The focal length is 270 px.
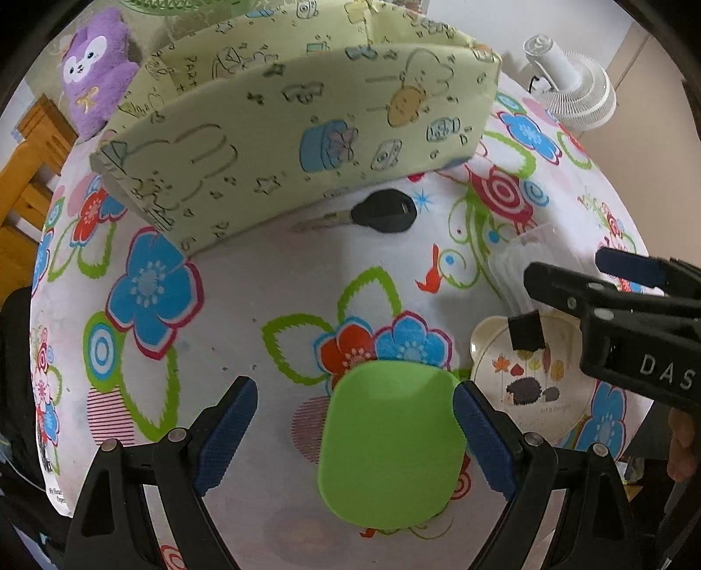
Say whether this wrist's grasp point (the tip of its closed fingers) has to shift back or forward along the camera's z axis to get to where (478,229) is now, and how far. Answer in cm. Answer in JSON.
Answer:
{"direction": "forward", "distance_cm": 2.7}

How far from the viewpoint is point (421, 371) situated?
126 millimetres

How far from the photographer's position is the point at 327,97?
0.270ft

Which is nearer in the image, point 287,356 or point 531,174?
point 287,356

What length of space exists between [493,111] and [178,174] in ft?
0.973

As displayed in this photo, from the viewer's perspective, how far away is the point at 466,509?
11.2 cm

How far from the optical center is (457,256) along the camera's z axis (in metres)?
0.151

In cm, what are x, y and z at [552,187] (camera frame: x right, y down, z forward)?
(18.1, -10.7, 17.7)

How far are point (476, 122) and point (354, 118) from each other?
8.3 cm

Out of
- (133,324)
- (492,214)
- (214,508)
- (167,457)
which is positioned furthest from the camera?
(492,214)

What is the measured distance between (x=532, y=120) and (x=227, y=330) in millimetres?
374

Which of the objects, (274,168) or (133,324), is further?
(133,324)

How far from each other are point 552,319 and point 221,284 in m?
0.178

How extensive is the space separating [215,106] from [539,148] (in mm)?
286

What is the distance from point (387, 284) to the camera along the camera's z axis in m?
0.145

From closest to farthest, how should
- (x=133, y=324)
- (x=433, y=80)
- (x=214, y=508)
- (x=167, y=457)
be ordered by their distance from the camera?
1. (x=167, y=457)
2. (x=433, y=80)
3. (x=214, y=508)
4. (x=133, y=324)

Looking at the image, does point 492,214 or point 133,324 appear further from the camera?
point 492,214

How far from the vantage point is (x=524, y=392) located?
4.34 inches

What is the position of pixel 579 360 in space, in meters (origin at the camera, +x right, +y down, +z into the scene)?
(0.114, 0.027, 0.098)

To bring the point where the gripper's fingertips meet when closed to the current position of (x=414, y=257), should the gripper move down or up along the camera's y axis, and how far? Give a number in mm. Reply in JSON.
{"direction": "up", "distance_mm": 63}

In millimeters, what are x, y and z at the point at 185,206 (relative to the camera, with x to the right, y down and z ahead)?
(-79, -47, 103)

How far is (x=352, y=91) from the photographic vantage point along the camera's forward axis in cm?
8.3

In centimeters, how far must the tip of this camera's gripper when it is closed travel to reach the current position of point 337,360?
1.1

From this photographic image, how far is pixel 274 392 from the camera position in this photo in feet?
0.417

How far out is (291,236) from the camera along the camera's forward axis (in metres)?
0.150

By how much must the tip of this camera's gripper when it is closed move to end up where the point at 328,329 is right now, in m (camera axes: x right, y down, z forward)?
(-0.012, -0.023, 0.006)

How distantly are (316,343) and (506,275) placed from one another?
4.48 inches
